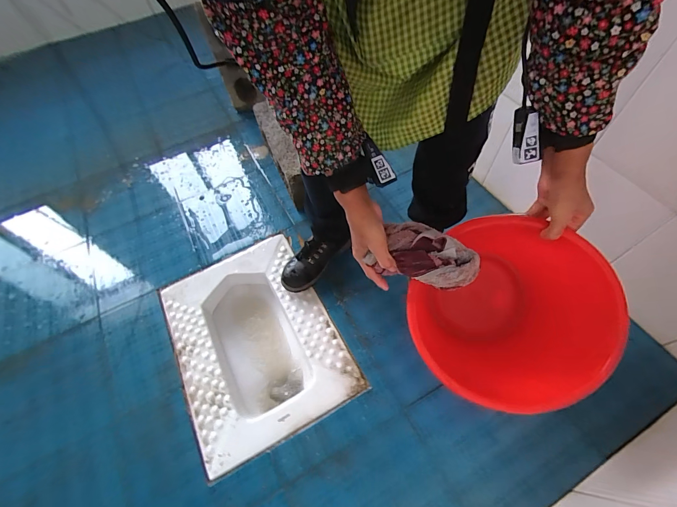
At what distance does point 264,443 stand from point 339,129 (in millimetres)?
661

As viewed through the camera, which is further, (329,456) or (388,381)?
(388,381)

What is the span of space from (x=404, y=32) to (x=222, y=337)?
0.800 meters

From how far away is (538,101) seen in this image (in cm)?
38.2

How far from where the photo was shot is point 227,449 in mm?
691

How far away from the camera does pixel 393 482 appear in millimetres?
642

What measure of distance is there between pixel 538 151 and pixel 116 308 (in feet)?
3.376

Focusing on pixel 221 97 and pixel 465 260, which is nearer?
pixel 465 260

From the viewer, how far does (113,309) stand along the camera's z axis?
88.8 centimetres

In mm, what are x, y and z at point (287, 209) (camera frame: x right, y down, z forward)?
(-162, -141, 1020)

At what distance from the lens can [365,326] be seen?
80.9 centimetres

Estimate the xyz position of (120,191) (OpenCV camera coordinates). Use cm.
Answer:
(-76.8, -21.8, 112.7)

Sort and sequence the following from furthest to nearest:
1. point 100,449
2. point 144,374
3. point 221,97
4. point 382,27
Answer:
point 221,97, point 144,374, point 100,449, point 382,27

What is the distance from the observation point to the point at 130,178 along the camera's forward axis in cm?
114.2

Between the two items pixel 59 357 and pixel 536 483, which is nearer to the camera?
pixel 536 483

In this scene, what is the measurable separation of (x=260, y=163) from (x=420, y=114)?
30.24 inches

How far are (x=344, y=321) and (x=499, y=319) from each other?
357 mm

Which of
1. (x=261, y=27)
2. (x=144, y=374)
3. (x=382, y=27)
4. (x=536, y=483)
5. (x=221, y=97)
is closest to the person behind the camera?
(x=261, y=27)

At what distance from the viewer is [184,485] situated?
0.656m

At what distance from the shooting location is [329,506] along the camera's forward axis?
2.075ft

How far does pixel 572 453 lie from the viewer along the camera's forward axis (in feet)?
2.135

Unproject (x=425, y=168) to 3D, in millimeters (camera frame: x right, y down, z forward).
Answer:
(179, -175, 655)

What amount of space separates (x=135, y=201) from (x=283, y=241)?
1.818 feet
